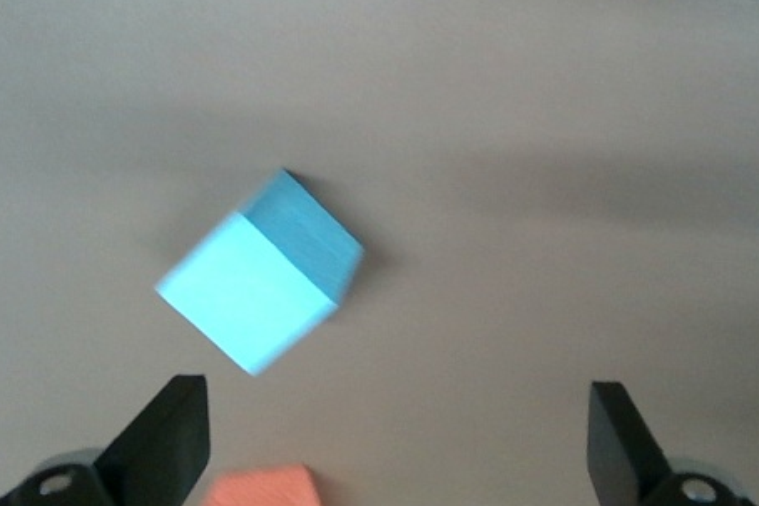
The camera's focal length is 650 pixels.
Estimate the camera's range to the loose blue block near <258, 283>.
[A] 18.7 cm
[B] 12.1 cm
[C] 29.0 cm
C
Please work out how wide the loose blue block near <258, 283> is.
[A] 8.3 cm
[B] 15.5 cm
A
